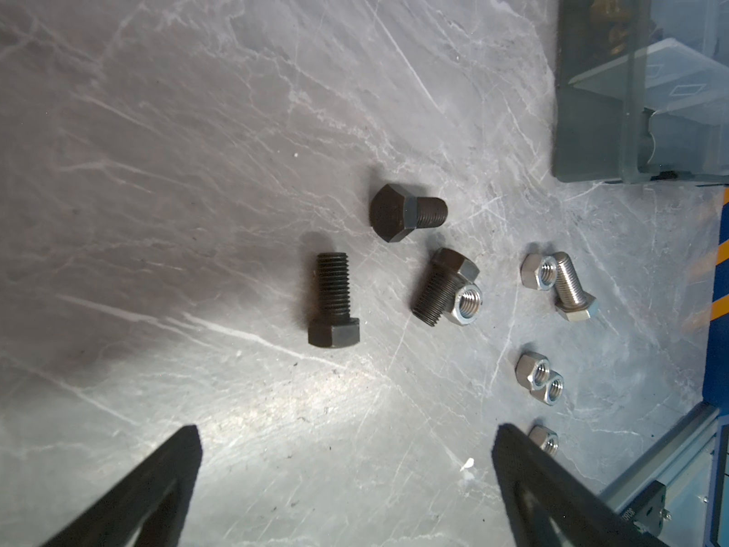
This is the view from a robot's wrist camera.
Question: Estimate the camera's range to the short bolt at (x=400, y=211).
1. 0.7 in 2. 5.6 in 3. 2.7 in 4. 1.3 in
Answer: 2

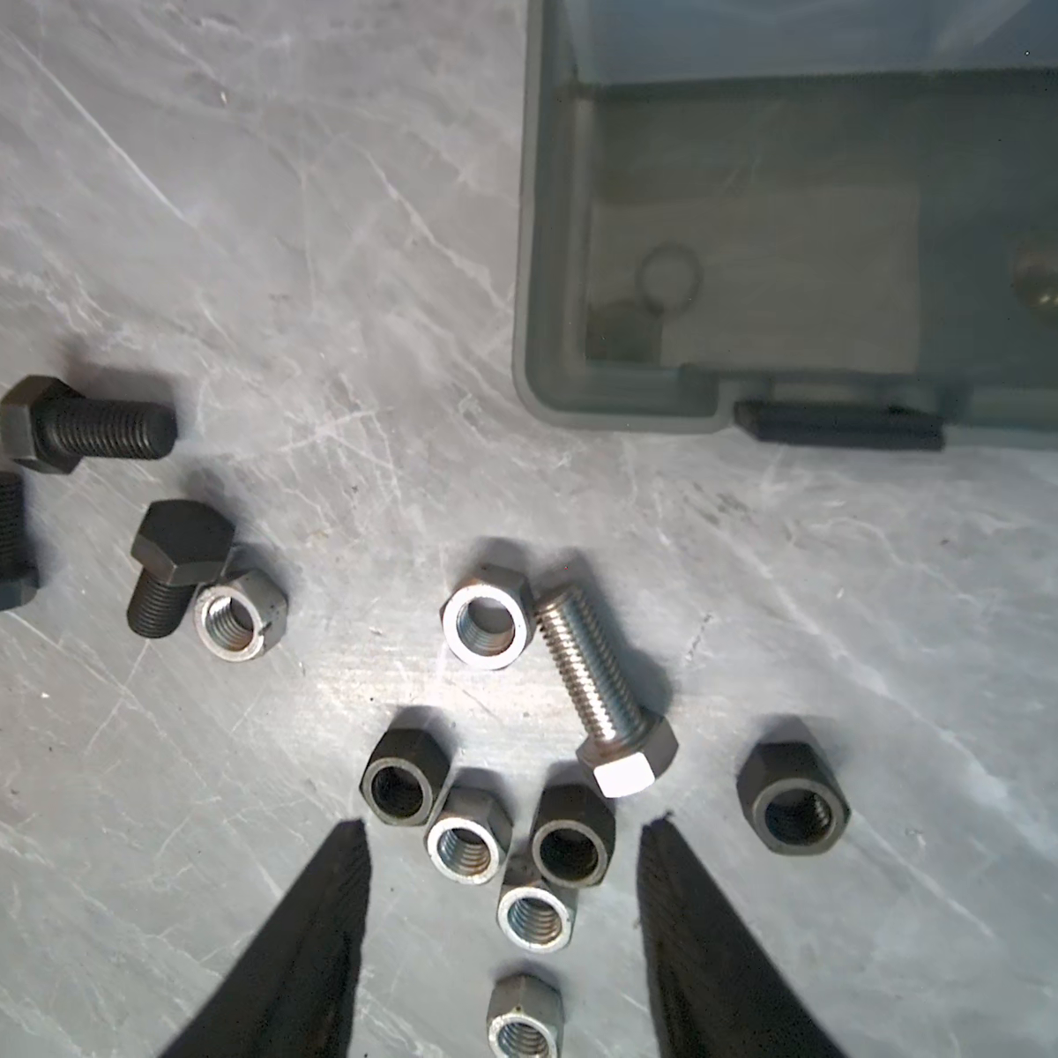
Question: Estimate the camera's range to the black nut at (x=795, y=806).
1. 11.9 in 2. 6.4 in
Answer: 2

